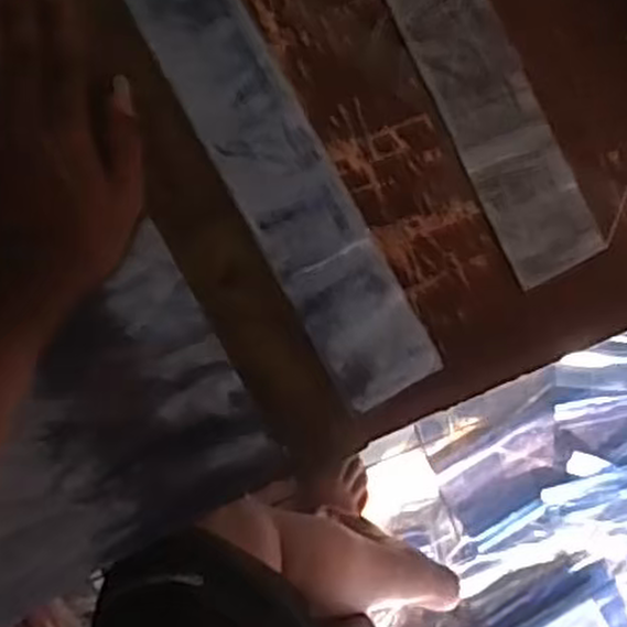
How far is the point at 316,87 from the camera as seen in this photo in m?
0.533

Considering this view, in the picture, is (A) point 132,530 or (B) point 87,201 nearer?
(B) point 87,201

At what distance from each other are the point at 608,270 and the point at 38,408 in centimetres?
36.8

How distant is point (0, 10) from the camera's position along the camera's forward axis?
502 mm

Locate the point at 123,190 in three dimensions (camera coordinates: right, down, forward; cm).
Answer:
(-10.9, -7.2, 49.6)

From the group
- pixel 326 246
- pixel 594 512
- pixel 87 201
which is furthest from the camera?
pixel 594 512

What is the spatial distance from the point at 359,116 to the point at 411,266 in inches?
3.96

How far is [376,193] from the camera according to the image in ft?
1.761

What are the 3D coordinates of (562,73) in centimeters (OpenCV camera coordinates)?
(16.8, -16.2, 56.4)

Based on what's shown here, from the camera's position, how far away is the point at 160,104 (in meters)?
0.515

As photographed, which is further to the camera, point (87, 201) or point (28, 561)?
point (28, 561)

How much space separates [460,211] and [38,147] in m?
0.256

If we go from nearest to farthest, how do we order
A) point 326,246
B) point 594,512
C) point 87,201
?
point 87,201
point 326,246
point 594,512

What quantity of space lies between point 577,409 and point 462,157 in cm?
106.5

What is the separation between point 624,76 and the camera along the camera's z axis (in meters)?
0.544

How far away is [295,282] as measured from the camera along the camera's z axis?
0.532 metres

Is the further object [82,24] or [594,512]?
[594,512]

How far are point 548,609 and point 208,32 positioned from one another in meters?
1.214

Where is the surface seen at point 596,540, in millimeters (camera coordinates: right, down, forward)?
(471, 375, 1428)

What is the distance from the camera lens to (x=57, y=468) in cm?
54.0

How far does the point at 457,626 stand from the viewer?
4.637 ft

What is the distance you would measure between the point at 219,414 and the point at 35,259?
14.8 centimetres

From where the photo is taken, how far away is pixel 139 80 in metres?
0.510
